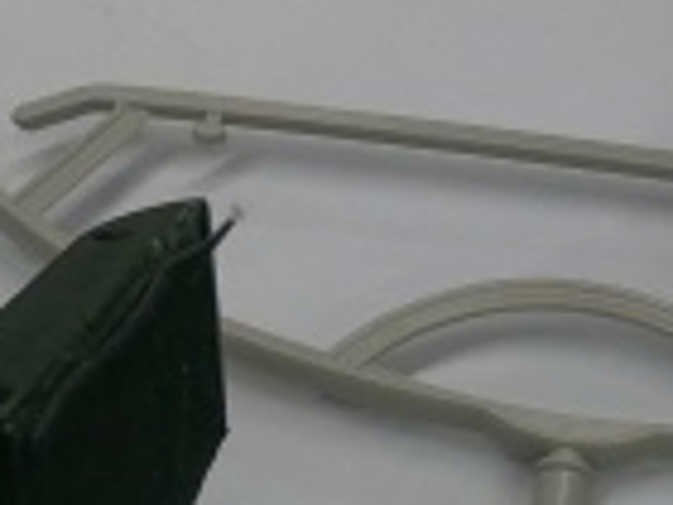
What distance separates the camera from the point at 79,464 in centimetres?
7.6

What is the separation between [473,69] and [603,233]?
86mm

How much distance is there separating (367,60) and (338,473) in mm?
163

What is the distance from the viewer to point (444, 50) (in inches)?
14.19

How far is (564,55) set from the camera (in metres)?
0.354

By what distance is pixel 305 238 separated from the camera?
11.83 inches

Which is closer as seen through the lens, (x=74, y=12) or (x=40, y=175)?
(x=40, y=175)

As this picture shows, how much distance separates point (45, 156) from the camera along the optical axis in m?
0.333

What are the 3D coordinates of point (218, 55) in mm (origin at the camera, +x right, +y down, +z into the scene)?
(-39, -68, 364)

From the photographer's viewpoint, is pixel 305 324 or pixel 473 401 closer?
pixel 473 401

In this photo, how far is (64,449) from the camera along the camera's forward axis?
0.074 metres

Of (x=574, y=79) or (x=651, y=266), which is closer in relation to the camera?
(x=651, y=266)

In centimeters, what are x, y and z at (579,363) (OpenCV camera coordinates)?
(6.2, 2.8, 26.2)

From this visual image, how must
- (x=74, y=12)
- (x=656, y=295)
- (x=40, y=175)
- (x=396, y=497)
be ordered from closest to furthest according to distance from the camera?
(x=396, y=497), (x=656, y=295), (x=40, y=175), (x=74, y=12)

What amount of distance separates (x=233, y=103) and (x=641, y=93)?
133 millimetres

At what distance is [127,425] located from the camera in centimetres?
8.3

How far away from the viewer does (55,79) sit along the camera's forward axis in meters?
0.360

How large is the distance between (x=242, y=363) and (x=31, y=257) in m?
0.073

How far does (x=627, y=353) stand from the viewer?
26.3cm

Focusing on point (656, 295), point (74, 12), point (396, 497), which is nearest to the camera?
point (396, 497)

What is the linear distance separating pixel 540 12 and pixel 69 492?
1.082 feet

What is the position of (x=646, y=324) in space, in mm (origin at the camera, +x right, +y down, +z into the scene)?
(81, 19, 263)

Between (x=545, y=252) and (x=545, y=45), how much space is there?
0.101m
